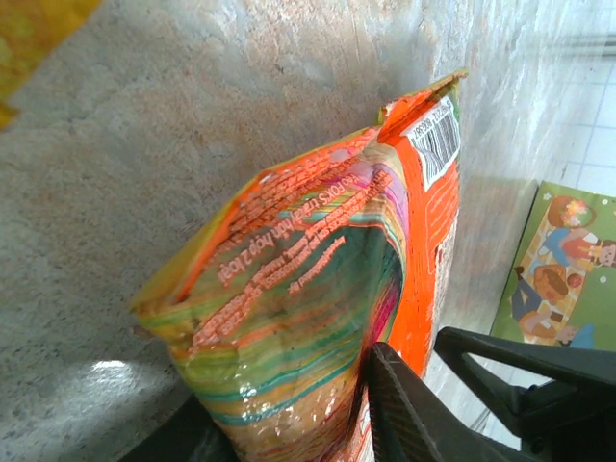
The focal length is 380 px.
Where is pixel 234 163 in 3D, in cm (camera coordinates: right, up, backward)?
(-1.5, 1.5, -8.1)

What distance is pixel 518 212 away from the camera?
38.7cm

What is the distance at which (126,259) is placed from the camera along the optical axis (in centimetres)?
6.7

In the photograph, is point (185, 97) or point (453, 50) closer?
point (185, 97)

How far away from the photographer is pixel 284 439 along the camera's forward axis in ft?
0.226

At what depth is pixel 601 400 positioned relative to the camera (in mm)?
159

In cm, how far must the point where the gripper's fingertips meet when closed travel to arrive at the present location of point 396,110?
6.8

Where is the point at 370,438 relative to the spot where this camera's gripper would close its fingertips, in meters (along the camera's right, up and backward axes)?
(0.016, -0.023, -0.007)

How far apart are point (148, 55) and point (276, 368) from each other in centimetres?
5.7

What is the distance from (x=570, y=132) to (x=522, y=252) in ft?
0.900

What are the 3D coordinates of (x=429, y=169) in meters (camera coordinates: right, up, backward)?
(0.034, 0.018, -0.105)

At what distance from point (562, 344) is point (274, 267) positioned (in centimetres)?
45.7

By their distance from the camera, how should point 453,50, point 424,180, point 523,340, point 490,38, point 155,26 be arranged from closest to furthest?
point 155,26, point 424,180, point 453,50, point 490,38, point 523,340

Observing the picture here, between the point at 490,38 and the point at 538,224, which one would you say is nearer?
the point at 490,38

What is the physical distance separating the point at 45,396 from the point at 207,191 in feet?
0.147

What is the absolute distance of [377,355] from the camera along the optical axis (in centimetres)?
8.5

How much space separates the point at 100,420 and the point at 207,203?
0.046 m

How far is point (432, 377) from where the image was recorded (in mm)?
277

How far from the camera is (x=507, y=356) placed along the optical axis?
0.163m

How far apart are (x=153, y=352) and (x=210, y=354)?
25 millimetres

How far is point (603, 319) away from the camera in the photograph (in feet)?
1.261

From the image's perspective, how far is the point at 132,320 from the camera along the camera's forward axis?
0.232 ft

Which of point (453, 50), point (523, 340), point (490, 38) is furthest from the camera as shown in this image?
point (523, 340)

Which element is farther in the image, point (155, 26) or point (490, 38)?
point (490, 38)

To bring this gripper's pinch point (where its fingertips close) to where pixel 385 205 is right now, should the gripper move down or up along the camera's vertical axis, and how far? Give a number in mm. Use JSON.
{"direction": "up", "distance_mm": 39}

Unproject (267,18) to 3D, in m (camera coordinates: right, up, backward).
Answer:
(-0.008, 0.044, -0.078)

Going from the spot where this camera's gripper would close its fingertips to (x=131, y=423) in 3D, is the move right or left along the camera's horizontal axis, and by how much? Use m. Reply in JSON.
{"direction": "left", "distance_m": 0.037}
